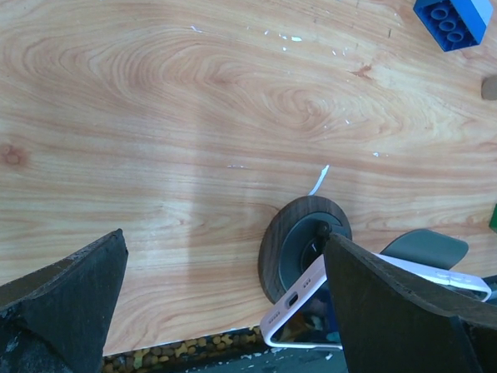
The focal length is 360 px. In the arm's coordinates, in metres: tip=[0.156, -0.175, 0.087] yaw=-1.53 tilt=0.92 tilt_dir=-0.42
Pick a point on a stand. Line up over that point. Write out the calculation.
Stand: at (301, 246)
Spot straight below the gripper: (157, 215)
Gap right in the picture ≈ 0.108 m
Gap up in the picture ≈ -0.027 m
Picture right, in the arm's axes = (cos(yaw), sin(yaw)) = (cos(-1.53), sin(-1.53)) = (0.041, -0.999)
Picture up, in the arm's axes = (-sin(yaw), cos(yaw)) = (0.999, 0.041)
Move = gap right × picture right + gap up × picture up = 0.108 × (0.041, -0.999) + (-0.027) × (0.999, 0.041) = (-0.023, -0.109) m
Target = tip + move = (0.156, -0.175) + (-0.023, -0.109) = (0.133, -0.284) m
Distance to move = √((-0.023)² + (-0.109)²) = 0.111 m
Already lined up (within 0.02 m)? 0.111 ≥ 0.02, so no
